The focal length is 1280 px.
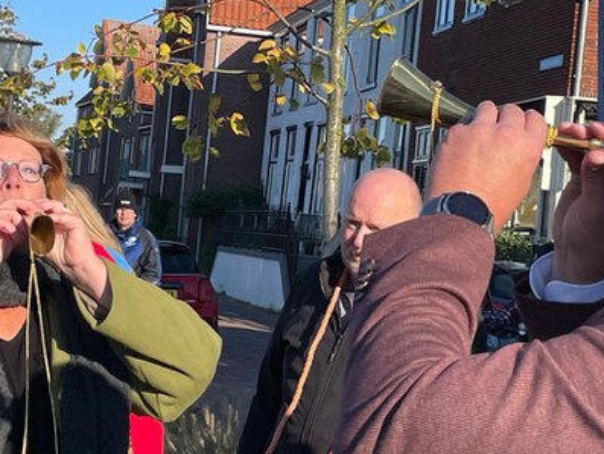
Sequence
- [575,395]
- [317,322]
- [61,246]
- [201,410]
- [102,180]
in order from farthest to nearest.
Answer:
[102,180], [201,410], [317,322], [61,246], [575,395]

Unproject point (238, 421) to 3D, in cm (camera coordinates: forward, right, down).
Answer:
(806, -40, 121)

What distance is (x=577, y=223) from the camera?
6.68 feet

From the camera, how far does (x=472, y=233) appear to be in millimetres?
1599

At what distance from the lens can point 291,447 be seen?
387 centimetres

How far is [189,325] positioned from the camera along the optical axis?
119 inches

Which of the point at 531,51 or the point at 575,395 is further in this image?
the point at 531,51

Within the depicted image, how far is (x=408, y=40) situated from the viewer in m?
29.7

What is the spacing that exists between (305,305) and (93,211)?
0.97 m

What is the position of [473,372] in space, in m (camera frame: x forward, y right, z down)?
(1.42, 0.19, 0.16)

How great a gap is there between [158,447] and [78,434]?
40 cm

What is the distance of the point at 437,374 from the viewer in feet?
4.67

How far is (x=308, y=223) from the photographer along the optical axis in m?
32.3

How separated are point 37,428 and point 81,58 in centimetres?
548

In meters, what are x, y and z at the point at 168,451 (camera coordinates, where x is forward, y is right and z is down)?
(7.70, -0.80, 1.33)

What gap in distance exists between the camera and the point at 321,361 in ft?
12.8

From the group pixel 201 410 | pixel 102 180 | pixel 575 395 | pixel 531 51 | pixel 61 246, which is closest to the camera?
pixel 575 395

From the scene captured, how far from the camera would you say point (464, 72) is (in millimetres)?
25604

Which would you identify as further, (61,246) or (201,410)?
(201,410)

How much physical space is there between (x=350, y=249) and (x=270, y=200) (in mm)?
38847

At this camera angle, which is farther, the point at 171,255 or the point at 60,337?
the point at 171,255

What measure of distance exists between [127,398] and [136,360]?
5.5 inches

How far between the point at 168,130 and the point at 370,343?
170ft
